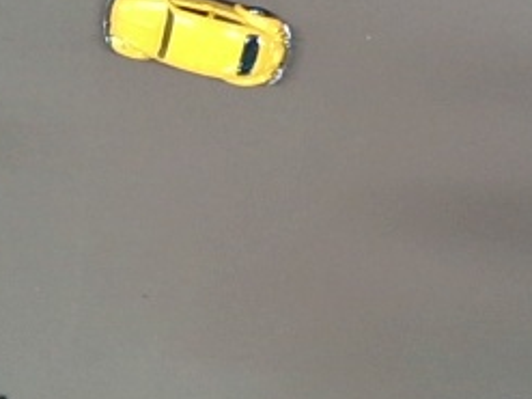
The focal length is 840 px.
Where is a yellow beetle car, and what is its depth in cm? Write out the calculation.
Position in the image: (162, 22)
Opposite edges: (107, 9), (288, 57)
Size in the image = √((288 − 107)² + (57 − 9)²) = 187 px
Physical size ≈ 11.0 cm
Distance = focal length × physical size / size in the image = 840 × 11.0 / 187 = 49.4 cm
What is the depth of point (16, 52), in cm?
51.6
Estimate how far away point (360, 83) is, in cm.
52.5
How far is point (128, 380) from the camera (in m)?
0.59
